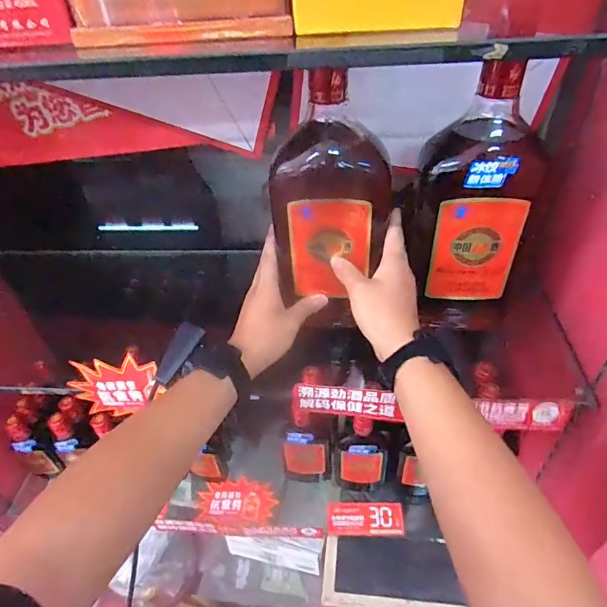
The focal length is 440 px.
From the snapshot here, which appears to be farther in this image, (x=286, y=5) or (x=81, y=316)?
(x=81, y=316)

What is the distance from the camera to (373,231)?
45.5 cm

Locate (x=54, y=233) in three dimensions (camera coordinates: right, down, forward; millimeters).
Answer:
(-435, -123, 775)

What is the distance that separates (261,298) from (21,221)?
504 mm

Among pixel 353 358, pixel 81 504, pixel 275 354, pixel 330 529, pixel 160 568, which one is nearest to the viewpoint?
pixel 81 504

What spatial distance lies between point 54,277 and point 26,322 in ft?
0.302

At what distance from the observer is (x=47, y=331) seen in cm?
83.4

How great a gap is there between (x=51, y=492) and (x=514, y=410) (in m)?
0.417

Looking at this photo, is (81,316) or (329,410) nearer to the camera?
(329,410)

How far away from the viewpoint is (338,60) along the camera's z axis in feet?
0.807

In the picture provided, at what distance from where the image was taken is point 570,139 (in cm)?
50.4

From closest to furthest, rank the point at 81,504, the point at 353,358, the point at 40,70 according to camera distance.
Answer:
the point at 40,70, the point at 81,504, the point at 353,358

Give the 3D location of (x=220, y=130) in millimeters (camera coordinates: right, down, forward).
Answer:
(-100, -209, 535)

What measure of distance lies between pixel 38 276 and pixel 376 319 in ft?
2.156

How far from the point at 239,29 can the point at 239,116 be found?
0.267 m

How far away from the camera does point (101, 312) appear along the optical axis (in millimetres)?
893

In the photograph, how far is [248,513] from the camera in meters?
0.722

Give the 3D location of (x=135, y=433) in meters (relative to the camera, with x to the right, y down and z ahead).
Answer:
(-0.133, 0.103, 0.351)

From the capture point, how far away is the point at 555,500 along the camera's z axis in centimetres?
54.3

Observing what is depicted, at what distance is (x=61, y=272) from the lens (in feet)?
2.670

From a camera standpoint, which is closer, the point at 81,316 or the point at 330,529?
the point at 330,529

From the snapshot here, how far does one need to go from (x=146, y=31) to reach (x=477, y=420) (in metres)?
0.347

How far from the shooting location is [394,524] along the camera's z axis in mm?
704
